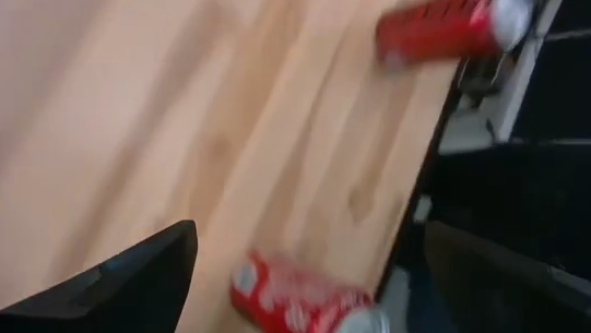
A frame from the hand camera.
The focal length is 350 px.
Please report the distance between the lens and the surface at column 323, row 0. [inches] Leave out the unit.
13.4
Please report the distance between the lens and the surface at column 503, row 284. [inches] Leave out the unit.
3.0
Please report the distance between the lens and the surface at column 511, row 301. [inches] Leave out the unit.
2.9
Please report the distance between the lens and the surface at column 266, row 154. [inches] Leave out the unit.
12.4
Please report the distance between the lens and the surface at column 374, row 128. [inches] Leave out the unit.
15.6
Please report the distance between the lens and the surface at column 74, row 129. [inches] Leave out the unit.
8.8
